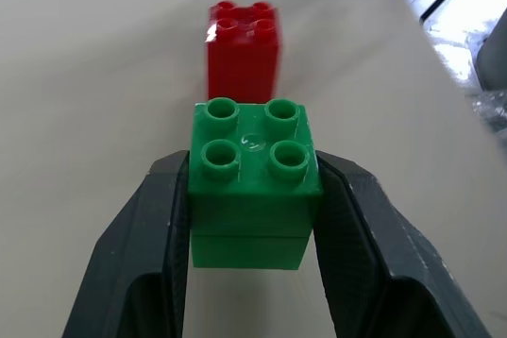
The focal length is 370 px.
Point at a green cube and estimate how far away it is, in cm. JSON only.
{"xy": [255, 185], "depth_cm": 8.5}
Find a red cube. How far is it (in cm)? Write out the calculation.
Position in the image: (243, 34)
Endpoints: (207, 50), (279, 53)
Apparent size = √((279 − 207)² + (53 − 50)²) = 72 px
Real size ≈ 2.9 cm
Depth = focal length × real size ÷ apparent size = 370 × 2.9 ÷ 72 = 14.9 cm
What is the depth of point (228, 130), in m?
0.097
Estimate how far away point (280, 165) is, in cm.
8.3
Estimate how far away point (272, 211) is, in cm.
8.8
